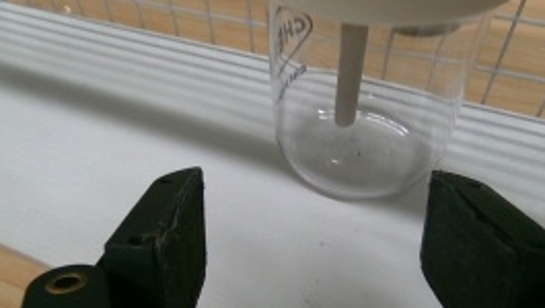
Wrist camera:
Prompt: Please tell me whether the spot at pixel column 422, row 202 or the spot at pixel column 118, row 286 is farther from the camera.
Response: the spot at pixel column 422, row 202

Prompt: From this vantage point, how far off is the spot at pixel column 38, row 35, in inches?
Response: 11.2 inches

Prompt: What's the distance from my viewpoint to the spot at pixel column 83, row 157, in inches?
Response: 8.2 inches

